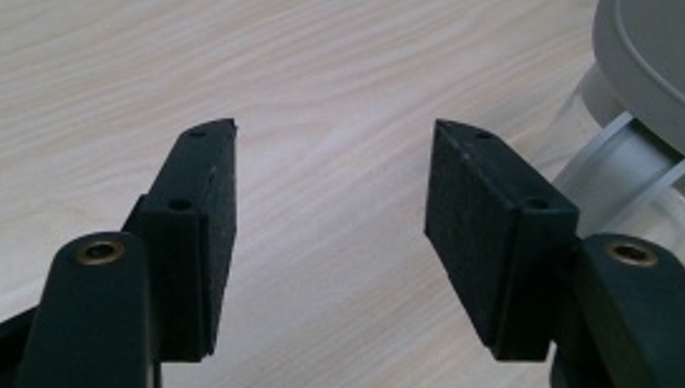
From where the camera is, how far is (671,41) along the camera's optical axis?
0.453ft

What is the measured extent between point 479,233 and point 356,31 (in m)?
0.231

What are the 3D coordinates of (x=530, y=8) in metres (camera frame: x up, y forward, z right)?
(0.116, 0.346, 0.116)

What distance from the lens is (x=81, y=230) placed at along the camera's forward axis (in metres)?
0.205

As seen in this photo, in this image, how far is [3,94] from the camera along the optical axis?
0.766 feet

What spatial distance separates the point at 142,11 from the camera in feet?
0.922

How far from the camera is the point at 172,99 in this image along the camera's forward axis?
0.251 meters

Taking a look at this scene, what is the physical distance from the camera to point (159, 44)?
0.270 m

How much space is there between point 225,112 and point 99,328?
0.201 meters

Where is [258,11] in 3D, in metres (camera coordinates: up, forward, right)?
(0.102, 0.298, -0.047)

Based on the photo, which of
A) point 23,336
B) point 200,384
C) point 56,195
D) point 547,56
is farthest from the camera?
point 547,56

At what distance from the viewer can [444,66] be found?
299 mm

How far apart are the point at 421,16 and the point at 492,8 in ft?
0.162

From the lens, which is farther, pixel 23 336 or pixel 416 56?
pixel 416 56

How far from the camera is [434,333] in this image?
8.29 inches

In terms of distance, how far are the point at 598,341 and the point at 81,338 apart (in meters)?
0.062

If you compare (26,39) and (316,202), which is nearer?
(316,202)

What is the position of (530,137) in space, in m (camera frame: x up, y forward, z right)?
(0.029, 0.280, 0.093)

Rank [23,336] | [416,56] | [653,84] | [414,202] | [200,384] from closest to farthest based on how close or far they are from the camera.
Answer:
1. [23,336]
2. [653,84]
3. [200,384]
4. [414,202]
5. [416,56]

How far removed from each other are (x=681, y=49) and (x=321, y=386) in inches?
5.74

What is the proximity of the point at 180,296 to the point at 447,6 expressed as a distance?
0.964ft

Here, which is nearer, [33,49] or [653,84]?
[653,84]

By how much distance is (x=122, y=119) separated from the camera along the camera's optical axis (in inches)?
9.38
